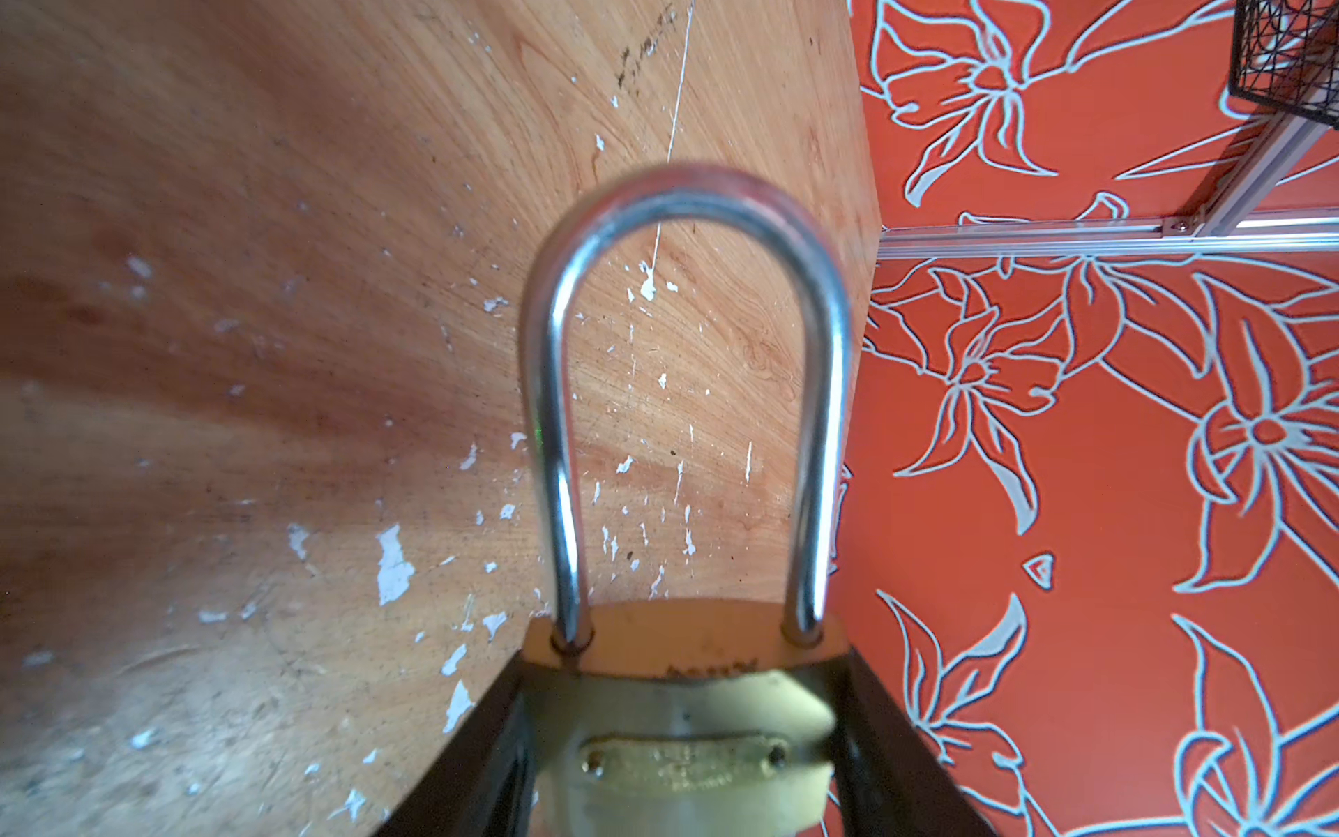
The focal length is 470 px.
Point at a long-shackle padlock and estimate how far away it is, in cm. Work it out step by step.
Location: (741, 730)
Opposite edges: (539, 500), (836, 499)
Apparent span = √((836 - 539)² + (500 - 499)²) = 297 px
Real span ≈ 4.6 cm
Depth = focal length × real span / apparent span = 470 × 4.6 / 297 = 7.3 cm
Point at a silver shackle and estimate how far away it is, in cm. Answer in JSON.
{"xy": [681, 190], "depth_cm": 5.7}
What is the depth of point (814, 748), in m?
0.080
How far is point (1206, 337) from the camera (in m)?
0.594
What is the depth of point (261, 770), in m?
0.105
